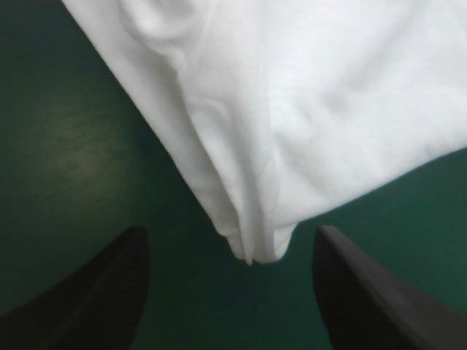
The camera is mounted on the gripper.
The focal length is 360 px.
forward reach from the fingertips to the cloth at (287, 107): 29 mm
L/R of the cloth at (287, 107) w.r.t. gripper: Right
